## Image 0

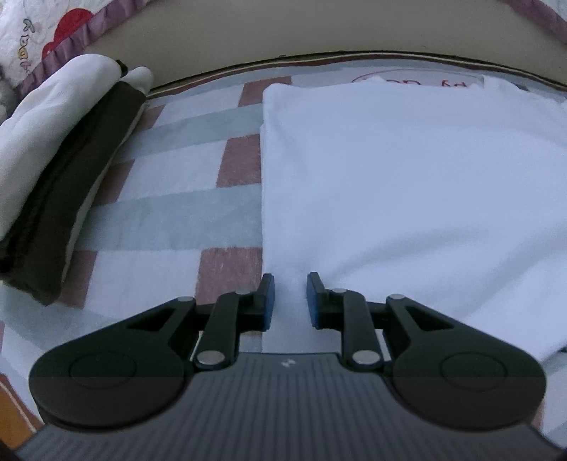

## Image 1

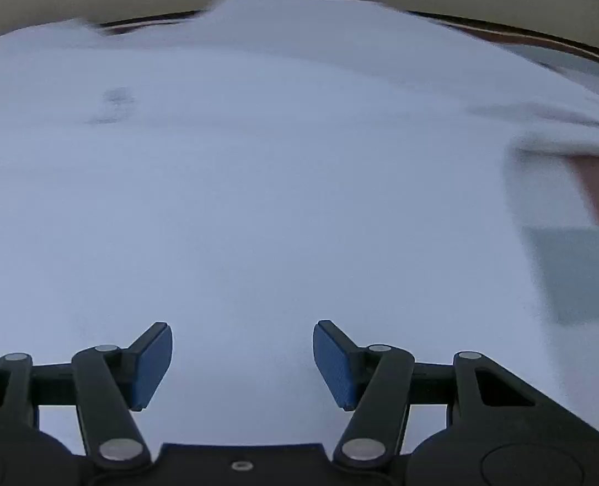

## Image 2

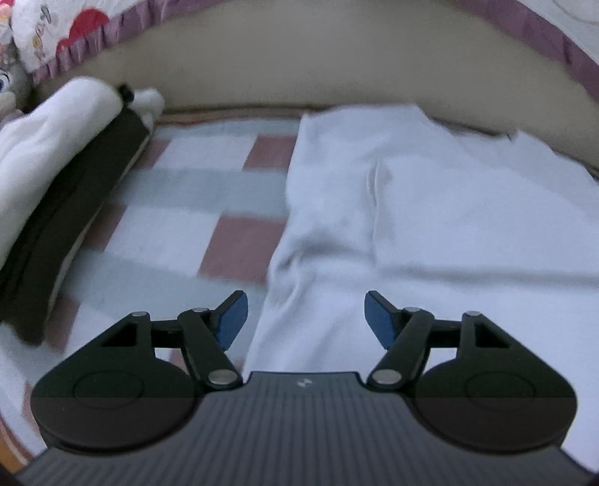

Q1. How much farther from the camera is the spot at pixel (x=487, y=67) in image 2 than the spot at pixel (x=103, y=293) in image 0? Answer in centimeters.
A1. 4.1 cm

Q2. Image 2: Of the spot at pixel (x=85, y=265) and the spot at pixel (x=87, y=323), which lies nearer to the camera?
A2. the spot at pixel (x=87, y=323)

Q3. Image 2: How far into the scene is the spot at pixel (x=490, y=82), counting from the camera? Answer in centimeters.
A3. 26.6 cm

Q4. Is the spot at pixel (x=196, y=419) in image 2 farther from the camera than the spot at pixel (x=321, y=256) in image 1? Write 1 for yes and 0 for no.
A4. 0

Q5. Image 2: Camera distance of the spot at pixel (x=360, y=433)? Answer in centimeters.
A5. 4.6 cm

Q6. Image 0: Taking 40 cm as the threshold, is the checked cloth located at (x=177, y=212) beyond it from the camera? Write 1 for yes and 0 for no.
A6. 0

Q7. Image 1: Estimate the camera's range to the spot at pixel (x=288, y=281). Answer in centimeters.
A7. 19.1 cm

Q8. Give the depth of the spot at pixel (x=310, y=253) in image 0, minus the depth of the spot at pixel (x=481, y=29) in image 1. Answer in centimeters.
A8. -17.7 cm

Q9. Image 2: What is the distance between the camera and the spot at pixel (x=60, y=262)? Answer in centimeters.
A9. 22.9 cm

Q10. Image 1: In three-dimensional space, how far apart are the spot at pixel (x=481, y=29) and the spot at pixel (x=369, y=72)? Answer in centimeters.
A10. 17.6 cm

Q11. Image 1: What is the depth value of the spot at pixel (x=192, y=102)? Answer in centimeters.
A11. 25.6 cm

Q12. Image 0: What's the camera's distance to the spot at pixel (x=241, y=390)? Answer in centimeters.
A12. 5.0 cm

